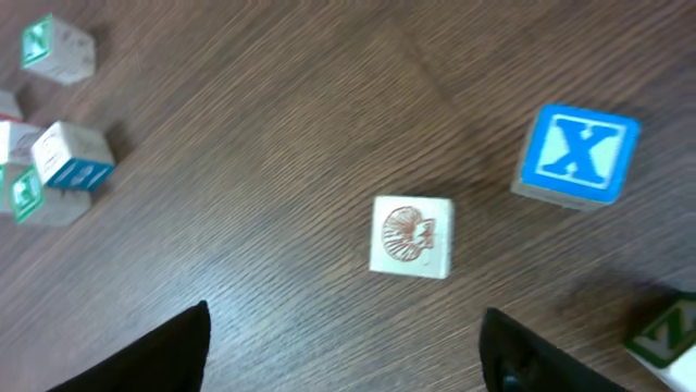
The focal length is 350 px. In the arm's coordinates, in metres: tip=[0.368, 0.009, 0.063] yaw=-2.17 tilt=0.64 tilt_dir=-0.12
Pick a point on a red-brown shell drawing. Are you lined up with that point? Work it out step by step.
Red-brown shell drawing: pixel (411, 236)
Spot straight below the gripper: (396, 290)
Gap right in the image ≈ 0.011 m
Gap up in the image ≈ 0.025 m
Image right, in the arm's axes = (cos(yaw), sin(yaw)) = (cos(-2.17), sin(-2.17)) = (-0.564, -0.826)
Image up, in the arm's axes = (-sin(yaw), cos(yaw)) = (0.826, -0.564)
Move = gap right × image right + gap up × image up = 0.011 × (-0.564, -0.826) + 0.025 × (0.826, -0.564) = (0.014, -0.023) m
New position = tip + move = (0.368, 0.009) + (0.014, -0.023) = (0.382, -0.014) m
Distance to move = √(0.014² + (-0.023)²) = 0.027 m
Lined up (within 0.02 m)? 0.027 ≥ 0.02, so no
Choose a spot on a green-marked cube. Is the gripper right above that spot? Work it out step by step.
Green-marked cube: pixel (666, 329)
Spot straight below the gripper: (396, 290)
Gap right in the image ≈ 0.095 m
Gap up in the image ≈ -0.006 m
Image right, in the arm's axes = (cos(yaw), sin(yaw)) = (cos(-2.17), sin(-2.17)) = (-0.564, -0.826)
Image up, in the arm's axes = (-sin(yaw), cos(yaw)) = (0.826, -0.564)
Move = gap right × image right + gap up × image up = 0.095 × (-0.564, -0.826) + (-0.006) × (0.826, -0.564) = (-0.059, -0.075) m
New position = tip + move = (0.368, 0.009) + (-0.059, -0.075) = (0.309, -0.066) m
Distance to move = √((-0.059)² + (-0.075)²) = 0.095 m
Lined up (within 0.02 m)? 0.095 ≥ 0.02, so no
